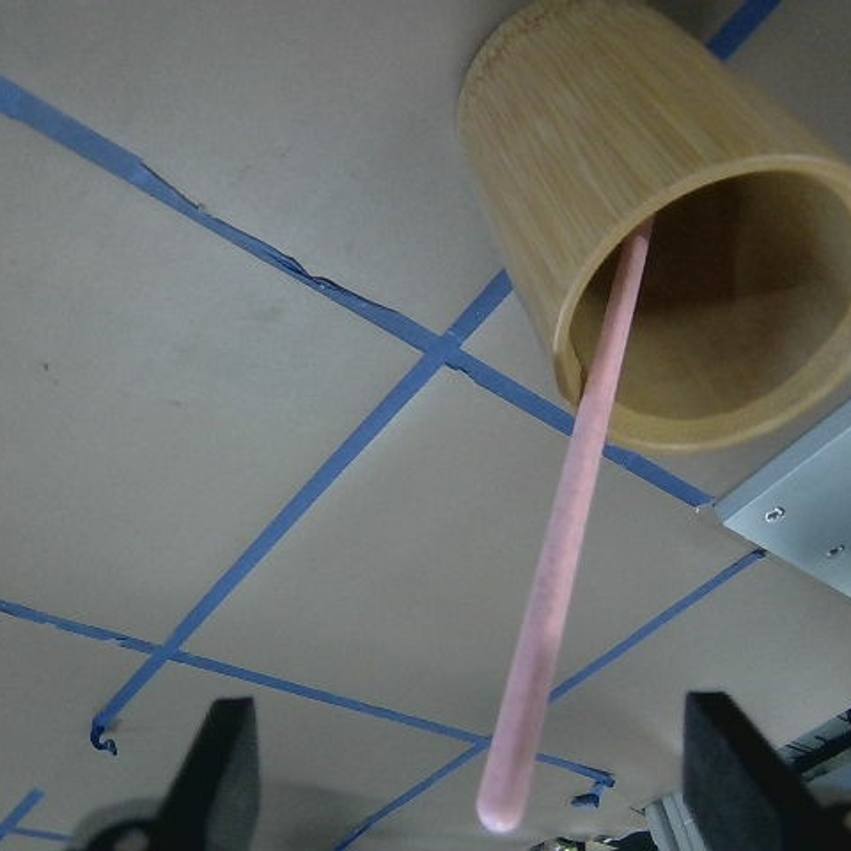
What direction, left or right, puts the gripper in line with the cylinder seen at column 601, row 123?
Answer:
Right
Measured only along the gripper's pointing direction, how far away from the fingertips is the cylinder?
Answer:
4.7 cm
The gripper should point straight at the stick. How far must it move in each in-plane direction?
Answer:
0.6 cm right and 0.8 cm down
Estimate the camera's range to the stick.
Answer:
14.8 cm
